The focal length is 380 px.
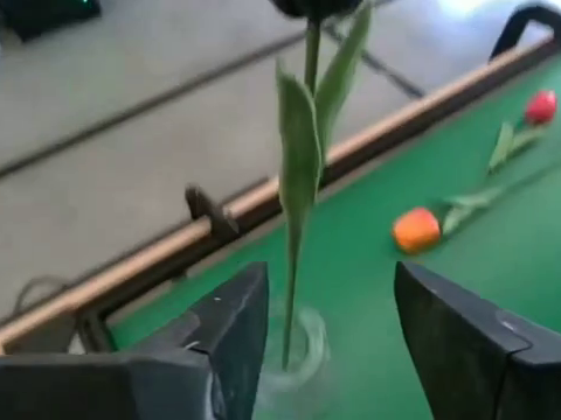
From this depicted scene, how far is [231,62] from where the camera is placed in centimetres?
197.5

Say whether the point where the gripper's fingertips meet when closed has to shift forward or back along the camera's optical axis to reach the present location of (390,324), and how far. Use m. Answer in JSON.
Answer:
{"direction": "forward", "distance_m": 0.238}

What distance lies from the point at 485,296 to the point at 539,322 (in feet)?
0.167

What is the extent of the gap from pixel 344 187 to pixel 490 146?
0.199m

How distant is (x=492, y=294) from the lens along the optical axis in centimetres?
35.8

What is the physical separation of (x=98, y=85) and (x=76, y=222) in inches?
32.09

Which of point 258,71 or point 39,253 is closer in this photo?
point 39,253

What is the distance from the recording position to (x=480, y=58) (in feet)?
6.332

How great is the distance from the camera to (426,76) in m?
1.864

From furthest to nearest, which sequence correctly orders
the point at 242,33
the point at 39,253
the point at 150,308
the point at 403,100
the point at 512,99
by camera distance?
the point at 242,33, the point at 403,100, the point at 39,253, the point at 512,99, the point at 150,308

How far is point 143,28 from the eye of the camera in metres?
2.185

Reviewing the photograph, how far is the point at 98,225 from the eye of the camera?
4.777 feet

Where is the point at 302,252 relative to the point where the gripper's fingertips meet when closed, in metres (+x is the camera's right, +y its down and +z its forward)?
(0.008, 0.024, 0.285)

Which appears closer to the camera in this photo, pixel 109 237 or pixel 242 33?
pixel 109 237

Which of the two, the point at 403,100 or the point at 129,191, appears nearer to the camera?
the point at 129,191

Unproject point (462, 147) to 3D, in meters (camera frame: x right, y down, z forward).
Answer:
(0.229, -0.079, 0.466)

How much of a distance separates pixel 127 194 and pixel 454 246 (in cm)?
139.2

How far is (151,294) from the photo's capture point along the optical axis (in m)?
0.375

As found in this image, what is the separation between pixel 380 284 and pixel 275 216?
133 millimetres

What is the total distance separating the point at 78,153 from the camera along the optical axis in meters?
1.664

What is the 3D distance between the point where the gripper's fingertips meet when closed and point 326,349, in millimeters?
252

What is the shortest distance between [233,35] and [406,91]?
1.004 metres

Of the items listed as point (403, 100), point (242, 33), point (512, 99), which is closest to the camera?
point (512, 99)

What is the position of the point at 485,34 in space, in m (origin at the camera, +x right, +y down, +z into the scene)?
(1.140, -0.978, 2.044)

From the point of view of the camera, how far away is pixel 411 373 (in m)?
0.322

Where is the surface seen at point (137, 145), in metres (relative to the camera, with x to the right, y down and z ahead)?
(-0.622, -0.283, 1.677)

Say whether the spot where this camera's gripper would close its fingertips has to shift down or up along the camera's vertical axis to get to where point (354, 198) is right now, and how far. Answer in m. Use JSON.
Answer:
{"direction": "up", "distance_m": 0.033}
